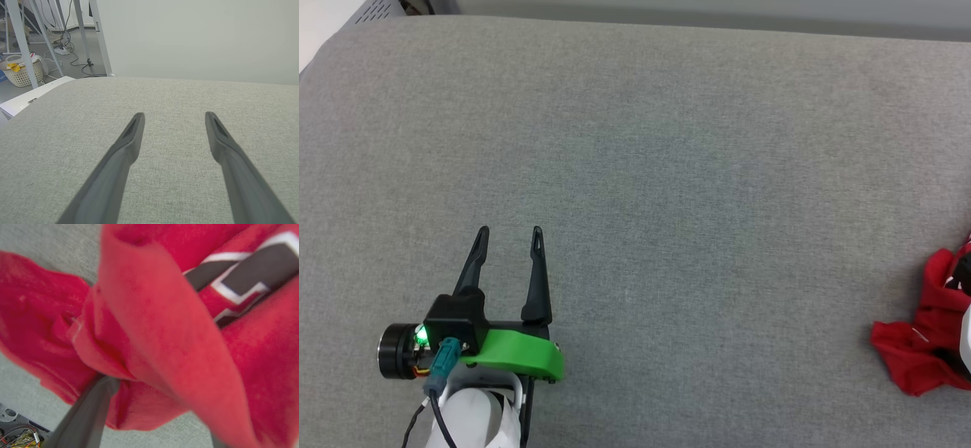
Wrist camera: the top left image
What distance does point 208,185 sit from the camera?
0.512 ft

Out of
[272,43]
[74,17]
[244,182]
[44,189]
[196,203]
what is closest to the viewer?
[244,182]

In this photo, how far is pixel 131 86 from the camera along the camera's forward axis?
34.3cm

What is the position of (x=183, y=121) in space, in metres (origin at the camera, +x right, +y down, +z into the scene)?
(0.053, 0.015, 0.233)

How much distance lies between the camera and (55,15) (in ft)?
6.291

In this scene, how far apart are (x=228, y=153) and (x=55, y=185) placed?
187 millimetres

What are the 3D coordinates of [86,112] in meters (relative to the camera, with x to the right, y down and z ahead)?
(-0.107, -0.001, 0.277)

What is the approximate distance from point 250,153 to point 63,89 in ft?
1.265

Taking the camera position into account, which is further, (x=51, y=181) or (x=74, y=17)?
(x=74, y=17)

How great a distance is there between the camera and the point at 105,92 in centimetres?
33.0

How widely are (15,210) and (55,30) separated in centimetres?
244.7

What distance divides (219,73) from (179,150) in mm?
453

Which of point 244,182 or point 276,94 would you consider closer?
point 244,182

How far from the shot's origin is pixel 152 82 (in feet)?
1.168

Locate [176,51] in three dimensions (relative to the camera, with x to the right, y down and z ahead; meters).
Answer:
(0.096, -0.218, 0.532)

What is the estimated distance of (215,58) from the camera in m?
0.507

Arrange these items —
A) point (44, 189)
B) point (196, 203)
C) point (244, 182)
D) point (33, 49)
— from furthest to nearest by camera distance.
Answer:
1. point (33, 49)
2. point (44, 189)
3. point (196, 203)
4. point (244, 182)

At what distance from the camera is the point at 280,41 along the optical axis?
1.372 ft

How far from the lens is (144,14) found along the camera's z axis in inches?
19.10

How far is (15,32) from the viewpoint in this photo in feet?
2.496

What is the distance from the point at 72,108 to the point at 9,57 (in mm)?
1277

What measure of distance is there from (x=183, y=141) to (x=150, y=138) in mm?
47
